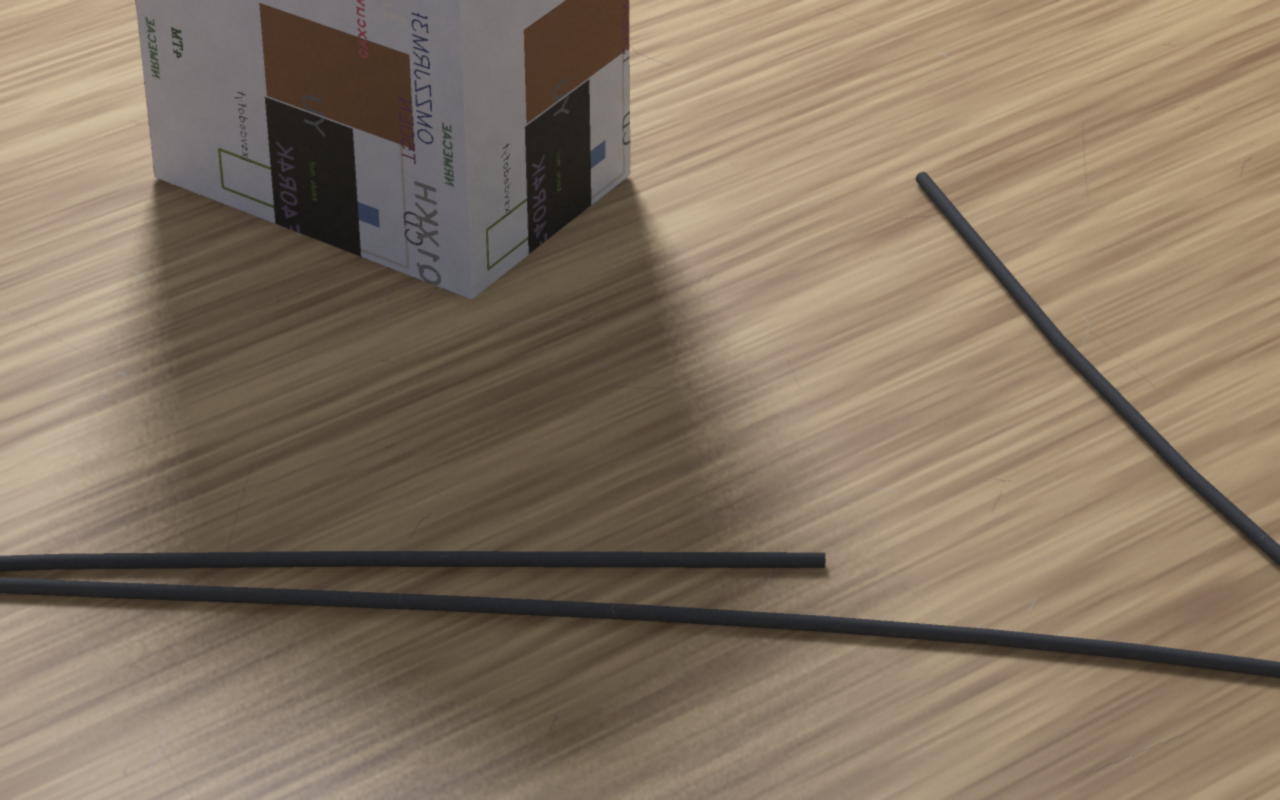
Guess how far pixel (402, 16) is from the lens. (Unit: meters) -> 0.669m
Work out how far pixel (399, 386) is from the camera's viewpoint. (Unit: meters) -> 0.675m
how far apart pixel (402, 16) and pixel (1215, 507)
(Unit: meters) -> 0.192m
